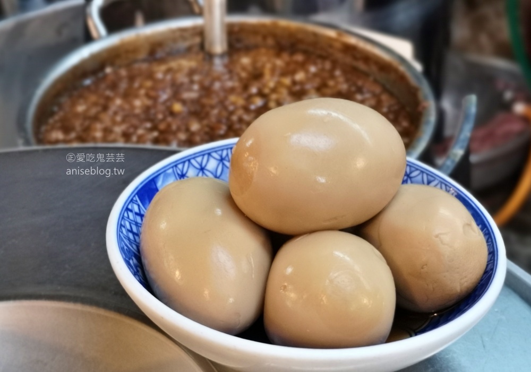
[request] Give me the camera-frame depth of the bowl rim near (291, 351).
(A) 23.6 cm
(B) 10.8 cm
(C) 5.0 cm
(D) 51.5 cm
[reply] A
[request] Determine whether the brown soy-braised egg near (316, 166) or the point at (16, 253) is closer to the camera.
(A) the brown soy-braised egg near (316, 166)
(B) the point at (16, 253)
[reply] A
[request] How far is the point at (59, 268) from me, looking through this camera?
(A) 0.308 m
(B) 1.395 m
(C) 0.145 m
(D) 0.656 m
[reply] A
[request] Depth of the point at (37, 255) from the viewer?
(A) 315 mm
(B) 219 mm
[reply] A
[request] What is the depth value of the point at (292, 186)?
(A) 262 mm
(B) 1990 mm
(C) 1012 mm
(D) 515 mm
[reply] A
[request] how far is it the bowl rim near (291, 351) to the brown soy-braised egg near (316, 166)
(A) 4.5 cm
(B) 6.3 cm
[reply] B
